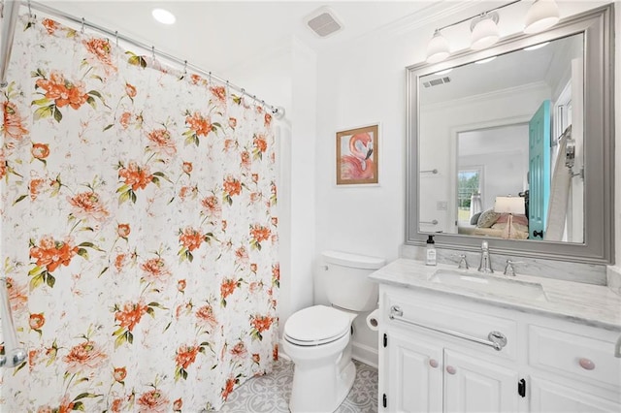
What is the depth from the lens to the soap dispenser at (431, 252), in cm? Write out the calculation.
Edge pixels: (431, 234), (430, 265)
Real size across the view ~ 18.3 cm
Size in pixels = sqrt((431 - 430)**2 + (265 - 234)**2) = 31 px
Focal length ~ 260 px
Distance from the camera = focal length * real size / size in pixels = 260 * 18.3 / 31 = 153.5 cm
